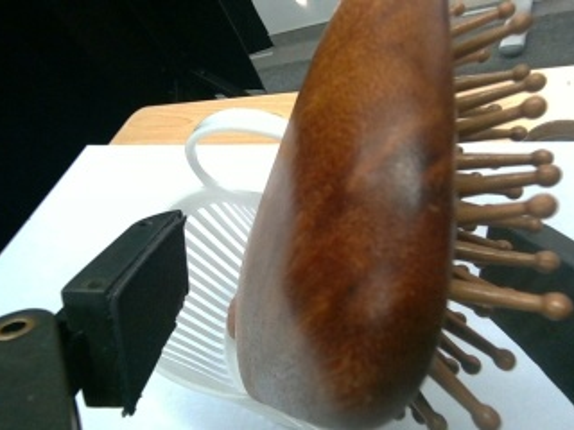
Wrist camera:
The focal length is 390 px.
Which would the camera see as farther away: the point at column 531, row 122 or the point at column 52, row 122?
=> The point at column 52, row 122
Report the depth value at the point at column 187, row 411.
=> Around 0.248 meters
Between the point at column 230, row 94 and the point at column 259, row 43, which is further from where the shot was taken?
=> The point at column 259, row 43
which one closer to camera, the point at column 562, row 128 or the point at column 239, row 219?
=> The point at column 239, row 219
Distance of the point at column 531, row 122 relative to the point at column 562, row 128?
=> Around 0.020 meters
